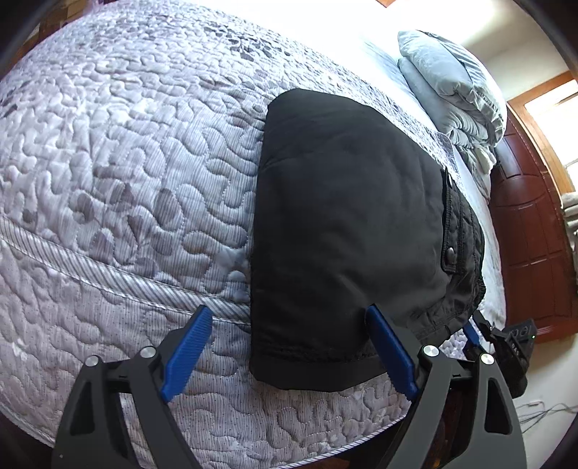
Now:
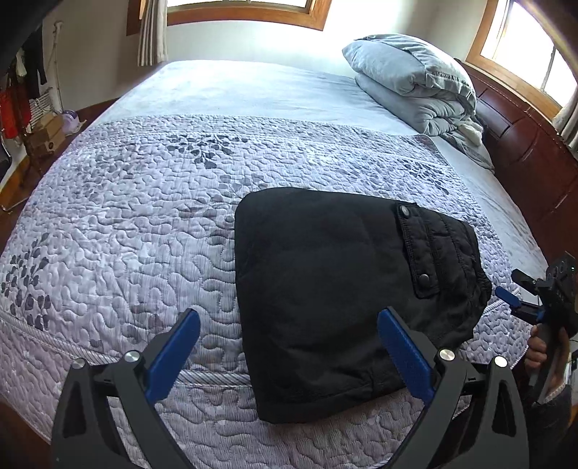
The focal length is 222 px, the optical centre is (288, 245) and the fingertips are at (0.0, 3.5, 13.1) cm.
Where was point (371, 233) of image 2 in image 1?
[425, 183]
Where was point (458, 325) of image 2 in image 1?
[459, 314]
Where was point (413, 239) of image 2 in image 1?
[451, 209]
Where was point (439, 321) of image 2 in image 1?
[448, 303]
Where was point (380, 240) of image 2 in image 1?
[430, 193]
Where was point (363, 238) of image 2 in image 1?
[419, 183]
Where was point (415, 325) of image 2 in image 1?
[438, 296]
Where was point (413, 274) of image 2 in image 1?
[444, 243]
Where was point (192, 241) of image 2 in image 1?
[207, 112]
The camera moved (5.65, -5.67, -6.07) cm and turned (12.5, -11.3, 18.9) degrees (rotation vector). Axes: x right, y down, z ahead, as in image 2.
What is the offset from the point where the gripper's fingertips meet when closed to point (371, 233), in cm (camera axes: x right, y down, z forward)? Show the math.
In image 1: (425, 183)
Lens distortion: too large to triangulate
Estimated depth ~ 22.9 cm
Right of the camera ~ 8.9 cm
Down from the camera ~ -1.3 cm
Offset = (right, down, depth) - fingertips = (8.9, -1.3, 22.9) - (0.0, 3.5, 13.1) = (8.9, -4.8, 9.8) cm
Between the fingers? no
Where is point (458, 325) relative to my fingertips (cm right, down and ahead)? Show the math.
In image 1: (459, 314)
Lens distortion: too large to triangulate
Estimated depth ~ 20.4 cm
Right of the camera ~ 21.2 cm
Down from the camera ~ 10.1 cm
Offset = (right, down, depth) - fingertips = (21.2, 10.1, 20.4) - (0.0, 3.5, 13.1) = (21.2, 6.6, 7.3) cm
Between the fingers? no
